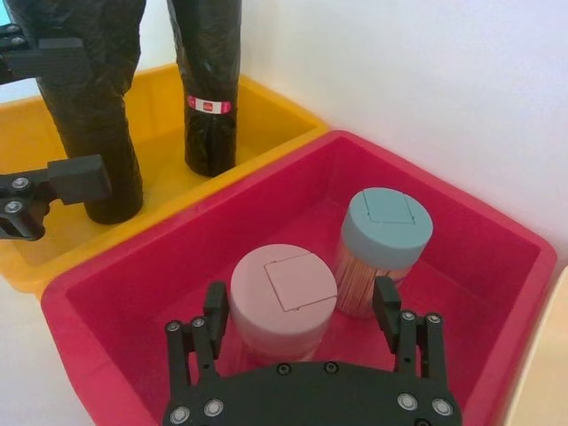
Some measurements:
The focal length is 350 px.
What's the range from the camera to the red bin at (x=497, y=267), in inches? 9.5
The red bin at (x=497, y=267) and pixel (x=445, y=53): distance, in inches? 5.9
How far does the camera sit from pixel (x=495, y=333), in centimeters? 17.5
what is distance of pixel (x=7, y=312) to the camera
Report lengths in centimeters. 21.9
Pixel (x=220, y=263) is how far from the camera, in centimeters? 24.7
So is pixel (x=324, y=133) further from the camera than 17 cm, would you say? yes
